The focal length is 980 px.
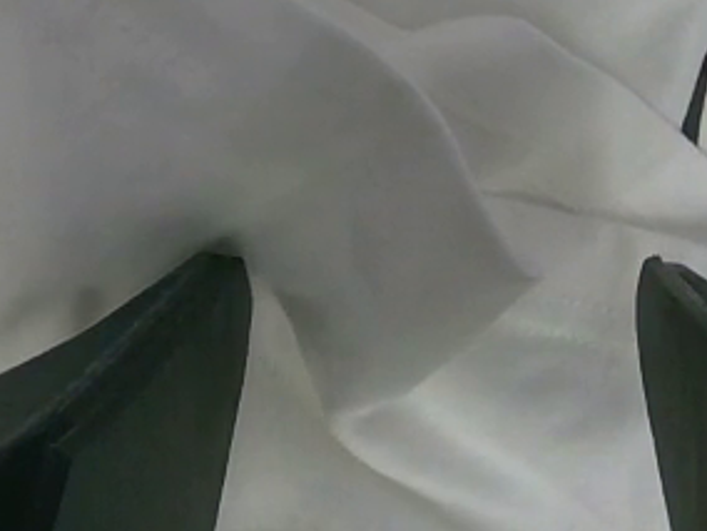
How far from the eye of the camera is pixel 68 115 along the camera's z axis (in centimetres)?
13.0

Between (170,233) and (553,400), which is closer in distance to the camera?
(170,233)

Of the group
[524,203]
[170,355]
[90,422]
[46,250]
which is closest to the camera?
[90,422]

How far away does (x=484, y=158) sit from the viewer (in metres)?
0.153

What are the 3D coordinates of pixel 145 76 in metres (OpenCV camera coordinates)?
(-0.027, -0.025, 0.128)

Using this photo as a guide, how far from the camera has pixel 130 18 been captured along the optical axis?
0.409ft

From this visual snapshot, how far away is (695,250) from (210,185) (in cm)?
8.6

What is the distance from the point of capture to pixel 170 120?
5.18 inches

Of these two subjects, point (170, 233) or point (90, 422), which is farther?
point (170, 233)

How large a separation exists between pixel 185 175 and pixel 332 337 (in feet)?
0.121

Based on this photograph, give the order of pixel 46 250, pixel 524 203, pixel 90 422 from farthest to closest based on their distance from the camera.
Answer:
pixel 524 203, pixel 46 250, pixel 90 422

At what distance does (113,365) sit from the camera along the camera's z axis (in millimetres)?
105

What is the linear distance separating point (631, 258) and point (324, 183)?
5.9cm

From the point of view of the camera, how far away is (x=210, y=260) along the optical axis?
145mm

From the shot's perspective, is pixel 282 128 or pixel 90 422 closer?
pixel 90 422

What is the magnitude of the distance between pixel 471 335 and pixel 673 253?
0.130ft

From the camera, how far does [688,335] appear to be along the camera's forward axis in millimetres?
117

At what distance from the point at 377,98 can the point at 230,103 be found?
0.79 inches

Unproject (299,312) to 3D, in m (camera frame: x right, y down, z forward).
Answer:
(-0.008, 0.007, 0.154)

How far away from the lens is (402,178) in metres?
0.142

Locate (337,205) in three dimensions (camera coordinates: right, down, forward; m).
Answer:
(-0.002, -0.009, 0.143)

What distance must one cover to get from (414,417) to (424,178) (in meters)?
0.046

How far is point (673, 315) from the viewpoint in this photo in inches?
4.88
